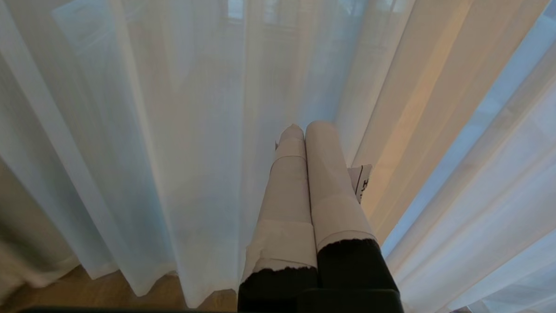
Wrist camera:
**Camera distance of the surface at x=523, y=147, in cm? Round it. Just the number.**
53

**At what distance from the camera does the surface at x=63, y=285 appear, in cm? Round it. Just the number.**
103

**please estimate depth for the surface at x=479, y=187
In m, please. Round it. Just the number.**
0.61

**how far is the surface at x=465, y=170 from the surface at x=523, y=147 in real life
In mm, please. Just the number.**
101

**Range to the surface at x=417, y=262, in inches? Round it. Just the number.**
34

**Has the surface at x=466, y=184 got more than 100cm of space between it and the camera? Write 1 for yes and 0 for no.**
0

